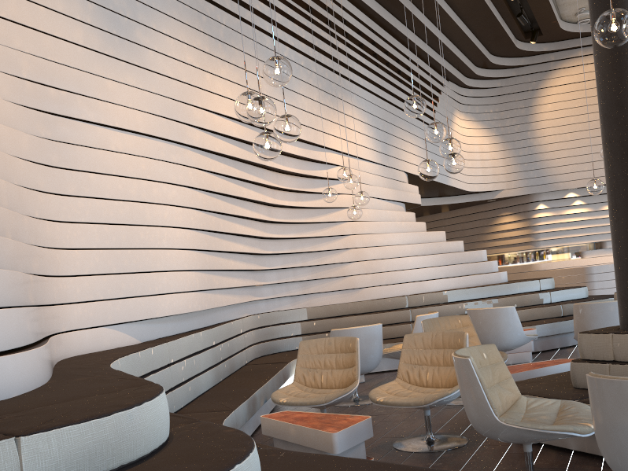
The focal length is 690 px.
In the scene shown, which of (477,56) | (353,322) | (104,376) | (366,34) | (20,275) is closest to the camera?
(104,376)

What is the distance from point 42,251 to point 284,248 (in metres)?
4.64

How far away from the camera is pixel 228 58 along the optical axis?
6850 millimetres

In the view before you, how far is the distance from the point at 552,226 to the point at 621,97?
42.5 ft

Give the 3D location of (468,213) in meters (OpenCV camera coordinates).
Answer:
(3.95, -0.54, 18.08)

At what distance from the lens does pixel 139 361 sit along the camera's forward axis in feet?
14.2

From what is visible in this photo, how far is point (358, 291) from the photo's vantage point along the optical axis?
9.32 meters

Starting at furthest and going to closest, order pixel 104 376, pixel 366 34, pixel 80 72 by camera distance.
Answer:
pixel 366 34, pixel 80 72, pixel 104 376

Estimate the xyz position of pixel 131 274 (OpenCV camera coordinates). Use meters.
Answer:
(-1.35, 0.29, 5.09)

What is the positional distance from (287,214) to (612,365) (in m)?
4.81

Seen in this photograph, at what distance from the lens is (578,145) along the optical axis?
16.2 metres

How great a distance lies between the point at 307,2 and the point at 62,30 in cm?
469

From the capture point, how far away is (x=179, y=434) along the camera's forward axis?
242 cm

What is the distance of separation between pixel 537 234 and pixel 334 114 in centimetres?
936

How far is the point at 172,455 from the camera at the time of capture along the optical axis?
2.09 meters

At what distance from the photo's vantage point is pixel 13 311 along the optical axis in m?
2.87

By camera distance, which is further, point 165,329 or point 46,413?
point 165,329

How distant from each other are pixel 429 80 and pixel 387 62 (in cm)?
238

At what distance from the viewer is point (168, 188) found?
5.68 metres

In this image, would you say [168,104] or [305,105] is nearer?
[168,104]

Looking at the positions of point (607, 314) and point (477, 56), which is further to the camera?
point (477, 56)

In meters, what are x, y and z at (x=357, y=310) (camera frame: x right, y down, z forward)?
(0.58, 1.01, 9.25)

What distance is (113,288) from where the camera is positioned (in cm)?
489
